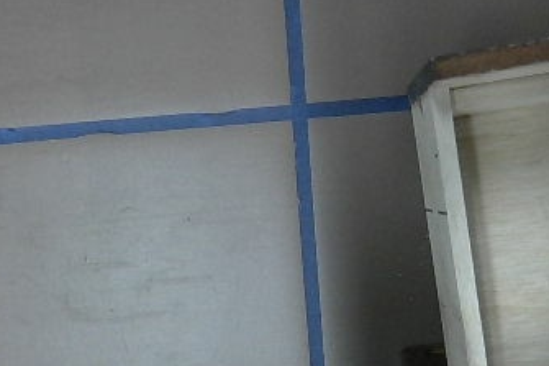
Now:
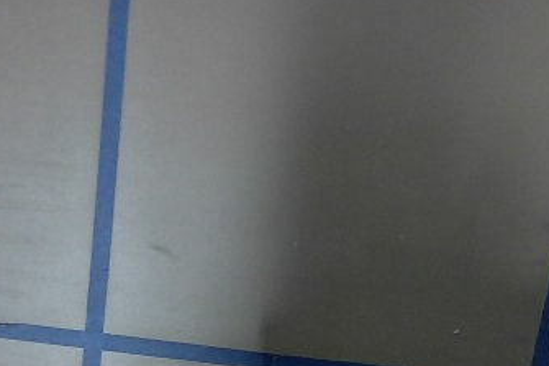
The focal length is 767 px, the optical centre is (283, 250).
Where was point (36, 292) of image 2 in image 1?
[246, 79]
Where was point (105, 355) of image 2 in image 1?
[310, 122]
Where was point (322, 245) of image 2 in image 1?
out of view
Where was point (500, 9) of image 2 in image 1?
out of view
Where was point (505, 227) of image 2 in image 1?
out of view
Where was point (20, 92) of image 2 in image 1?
out of view
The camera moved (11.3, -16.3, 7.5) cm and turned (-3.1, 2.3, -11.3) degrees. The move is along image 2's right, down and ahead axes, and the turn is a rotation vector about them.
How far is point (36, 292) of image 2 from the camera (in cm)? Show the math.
In image 1: (246, 79)
Lens distortion: small
Corrected for the turn = (246, 79) rotated by (3.1, -2.3, 11.3) degrees = (253, 28)
Parallax in y = 28 − 292 = -264 px
Pixels from centre = 28 − 250 = -222 px
Depth = (focal length × move down − pixels from centre × move ahead) ÷ parallax = (767 × (-16.3) − (-222) × 7.5) ÷ (-264) = (-12502.1 − (-1665)) ÷ (-264) = -10837.1 ÷ (-264) = 41.0 cm
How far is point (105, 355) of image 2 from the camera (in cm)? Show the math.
In image 1: (310, 122)
Lens distortion: small
Corrected for the turn = (310, 122) rotated by (3.1, -2.3, 11.3) degrees = (308, 84)
Parallax in y = 84 − 355 = -271 px
Pixels from centre = 84 − 250 = -166 px
Depth = (focal length × move down − pixels from centre × move ahead) ÷ parallax = (767 × (-16.3) − (-166) × 7.5) ÷ (-271) = (-12502.1 − (-1245)) ÷ (-271) = -11257.1 ÷ (-271) = 41.5 cm
